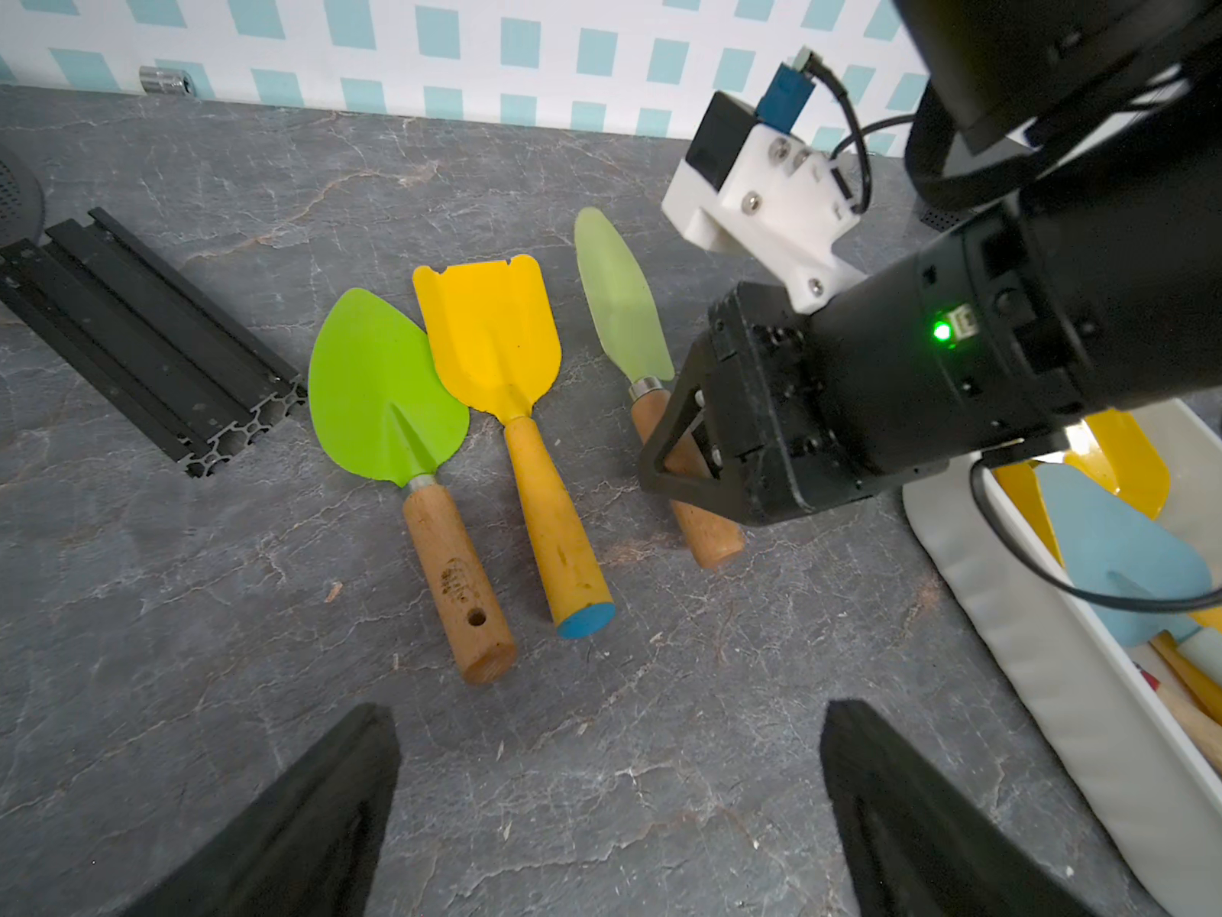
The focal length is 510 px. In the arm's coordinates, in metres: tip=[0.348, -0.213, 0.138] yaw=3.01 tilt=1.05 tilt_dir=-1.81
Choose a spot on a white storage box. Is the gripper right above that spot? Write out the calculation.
White storage box: at (1193, 848)
Spot straight below the gripper: (543, 767)
Error right in the picture ≈ 0.242 m
Error up in the picture ≈ -0.025 m
Picture right, in the arm's axes = (cos(yaw), sin(yaw)) = (cos(3.01), sin(3.01)) = (-0.991, 0.131)
Picture up, in the arm's axes = (-sin(yaw), cos(yaw)) = (-0.131, -0.991)
Move = error right · picture right + error up · picture up = 0.242 · (-0.991, 0.131) + (-0.025) · (-0.131, -0.991) = (-0.237, 0.056) m
New position = tip + move = (0.348, -0.213) + (-0.237, 0.056) = (0.111, -0.157) m
Length of the move = √((-0.237)² + 0.056²) = 0.244 m
Lined up (within 0.02 m)? 0.244 ≥ 0.02, so no
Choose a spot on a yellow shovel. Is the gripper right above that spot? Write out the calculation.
Yellow shovel: at (485, 303)
Spot straight below the gripper: (543, 767)
Error right in the picture ≈ -0.047 m
Error up in the picture ≈ 0.210 m
Picture right, in the arm's axes = (cos(yaw), sin(yaw)) = (cos(3.01), sin(3.01)) = (-0.991, 0.131)
Picture up, in the arm's axes = (-sin(yaw), cos(yaw)) = (-0.131, -0.991)
Move = error right · picture right + error up · picture up = -0.047 · (-0.991, 0.131) + 0.210 · (-0.131, -0.991) = (0.019, -0.214) m
New position = tip + move = (0.348, -0.213) + (0.019, -0.214) = (0.367, -0.427) m
Length of the move = √(0.019² + (-0.214)²) = 0.215 m
Lined up (within 0.02 m)? 0.215 ≥ 0.02, so no
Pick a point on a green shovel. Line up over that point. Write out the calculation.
Green shovel: at (389, 418)
Spot straight below the gripper: (543, 767)
Error right in the picture ≈ -0.086 m
Error up in the picture ≈ 0.140 m
Picture right, in the arm's axes = (cos(yaw), sin(yaw)) = (cos(3.01), sin(3.01)) = (-0.991, 0.131)
Picture up, in the arm's axes = (-sin(yaw), cos(yaw)) = (-0.131, -0.991)
Move = error right · picture right + error up · picture up = -0.086 · (-0.991, 0.131) + 0.140 · (-0.131, -0.991) = (0.067, -0.150) m
New position = tip + move = (0.348, -0.213) + (0.067, -0.150) = (0.415, -0.363) m
Length of the move = √(0.067² + (-0.150)²) = 0.164 m
Lined up before moving (within 0.02 m)? 0.164 ≥ 0.02, so no
